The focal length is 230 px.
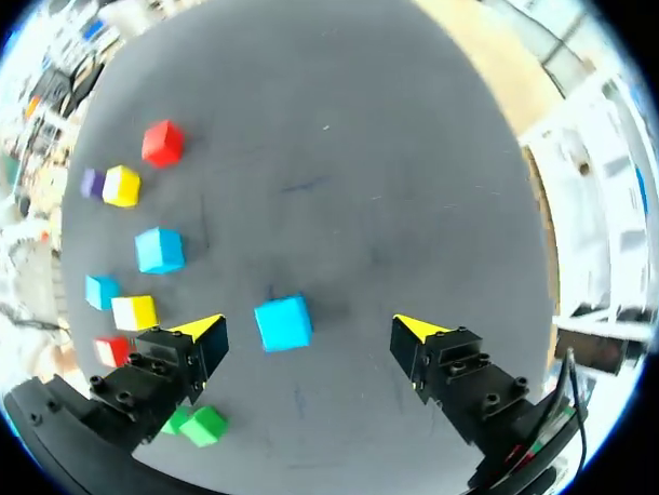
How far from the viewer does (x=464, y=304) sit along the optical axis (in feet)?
0.559

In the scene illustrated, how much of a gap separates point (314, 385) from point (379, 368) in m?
0.055

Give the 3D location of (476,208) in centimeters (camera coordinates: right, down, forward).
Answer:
(13.6, -3.4, 17.6)

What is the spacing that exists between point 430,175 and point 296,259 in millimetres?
133

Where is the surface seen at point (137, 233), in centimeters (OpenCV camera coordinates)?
(-19.5, -1.2, 17.3)

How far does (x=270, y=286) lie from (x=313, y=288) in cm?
3.3

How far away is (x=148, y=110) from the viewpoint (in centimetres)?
18.4

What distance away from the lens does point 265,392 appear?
0.164 m

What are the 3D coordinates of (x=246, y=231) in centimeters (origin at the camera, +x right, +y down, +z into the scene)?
(-6.6, -1.2, 17.4)

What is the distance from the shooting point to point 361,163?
0.582 feet

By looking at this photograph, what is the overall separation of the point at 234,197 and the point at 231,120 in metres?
0.082

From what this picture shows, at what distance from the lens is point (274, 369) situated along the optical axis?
0.166 meters

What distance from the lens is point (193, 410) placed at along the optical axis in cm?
15.9

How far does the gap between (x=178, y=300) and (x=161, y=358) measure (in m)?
0.138

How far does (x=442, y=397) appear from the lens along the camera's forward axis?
0.179 feet

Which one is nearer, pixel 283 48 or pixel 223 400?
pixel 223 400

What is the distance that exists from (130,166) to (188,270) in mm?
159

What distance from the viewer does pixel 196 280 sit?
0.560 ft

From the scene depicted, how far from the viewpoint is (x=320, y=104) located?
18.1cm
